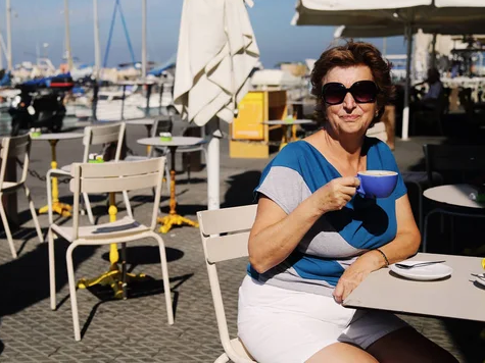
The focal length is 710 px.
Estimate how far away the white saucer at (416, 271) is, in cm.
229.9
